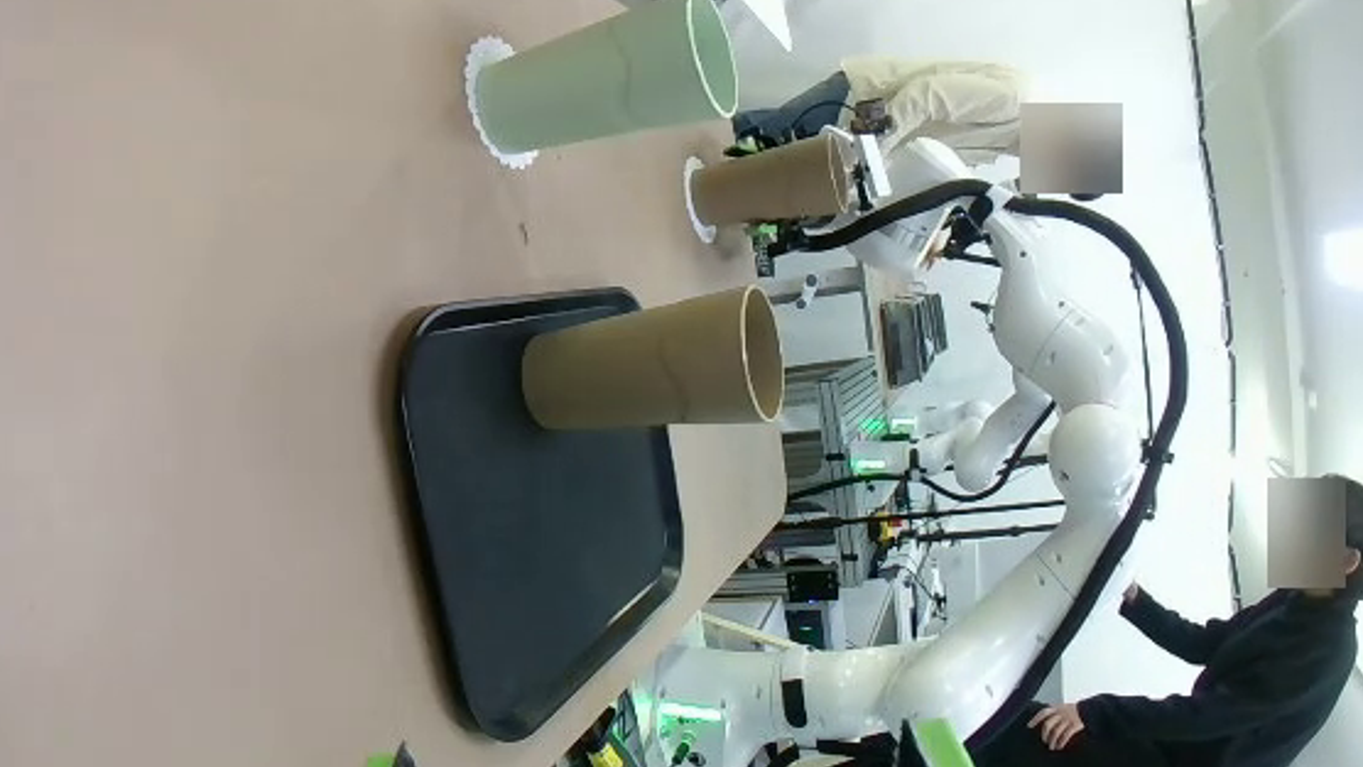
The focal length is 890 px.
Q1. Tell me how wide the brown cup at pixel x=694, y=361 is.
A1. 7.1 cm.

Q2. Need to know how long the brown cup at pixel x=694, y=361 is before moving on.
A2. 16.9 cm.

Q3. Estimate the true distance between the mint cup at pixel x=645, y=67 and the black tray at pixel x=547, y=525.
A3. 30.4 cm.

